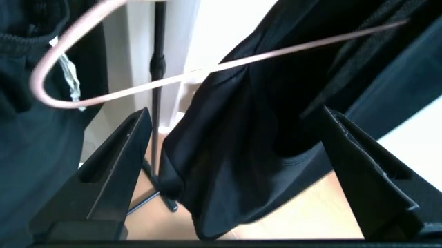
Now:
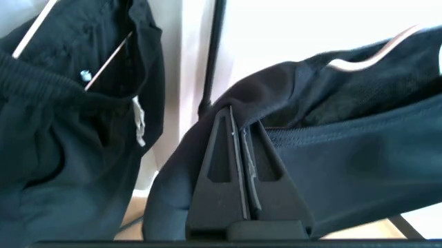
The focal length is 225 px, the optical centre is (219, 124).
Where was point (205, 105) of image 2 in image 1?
[158, 59]
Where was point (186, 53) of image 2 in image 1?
out of view
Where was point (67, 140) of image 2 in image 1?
out of view
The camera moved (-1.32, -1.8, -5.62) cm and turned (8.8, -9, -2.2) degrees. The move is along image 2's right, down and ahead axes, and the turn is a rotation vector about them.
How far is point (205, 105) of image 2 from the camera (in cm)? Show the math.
Same point in image 1: (158, 59)
Lens distortion: small
Without the rotation = (158, 59) rotated by (-8.8, 9, 2.2) degrees = (198, 95)
Disparity in y = 95 - 105 = -10 px
Pixels from centre = 95 - 124 = -29 px
Depth = (focal length × move down - pixels from centre × move ahead) / disparity = (225 × (-1.8) - (-29) × (-5.62)) / (-10) = (-405 - 162.98) / (-10) = -567.98 / (-10) = 56.8 cm
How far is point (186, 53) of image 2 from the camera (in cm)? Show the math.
Same point in image 1: out of view, so can't triangulate
Estimated depth ≈ 64.9 cm
